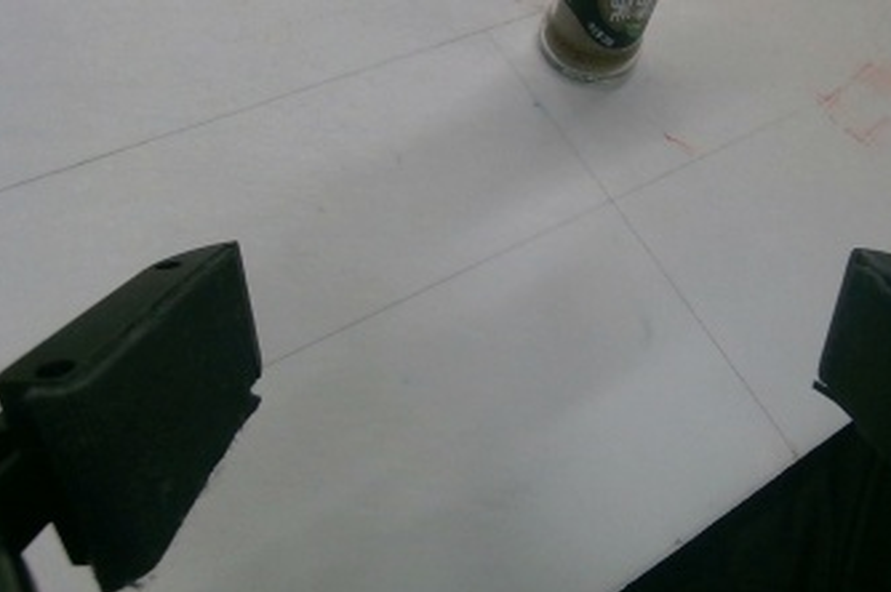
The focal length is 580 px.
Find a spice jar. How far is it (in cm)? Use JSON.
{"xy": [593, 30], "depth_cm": 21.4}
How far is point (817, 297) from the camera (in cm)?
20.9
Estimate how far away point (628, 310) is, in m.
0.195
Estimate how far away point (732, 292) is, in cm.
20.4
